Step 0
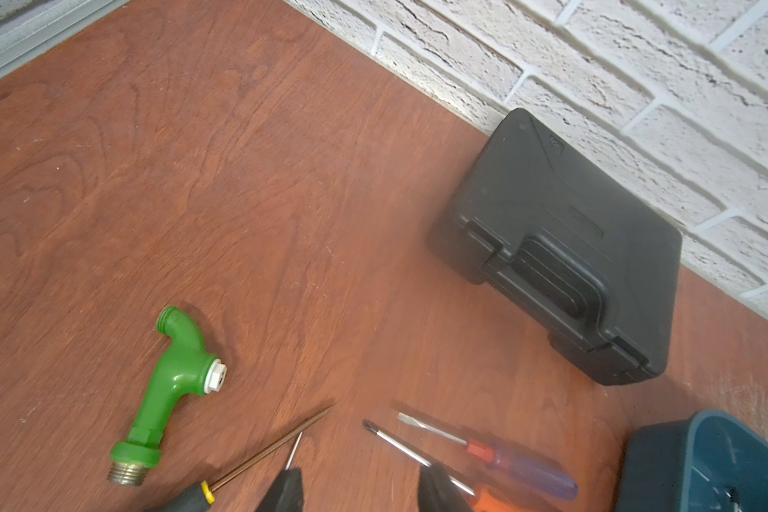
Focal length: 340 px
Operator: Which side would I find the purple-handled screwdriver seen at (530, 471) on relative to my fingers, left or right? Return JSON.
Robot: {"result": "right"}
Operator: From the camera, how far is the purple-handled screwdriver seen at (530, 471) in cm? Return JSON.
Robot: {"result_cm": 29.0}
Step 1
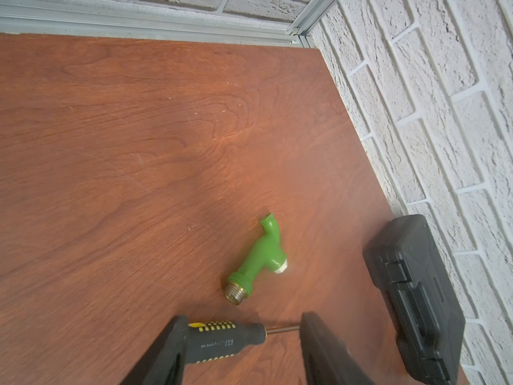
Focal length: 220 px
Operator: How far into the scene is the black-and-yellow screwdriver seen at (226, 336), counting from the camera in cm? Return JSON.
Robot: {"result_cm": 18.9}
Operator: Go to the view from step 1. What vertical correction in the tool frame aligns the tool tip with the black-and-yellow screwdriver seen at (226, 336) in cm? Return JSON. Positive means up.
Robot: {"up_cm": -10.0}
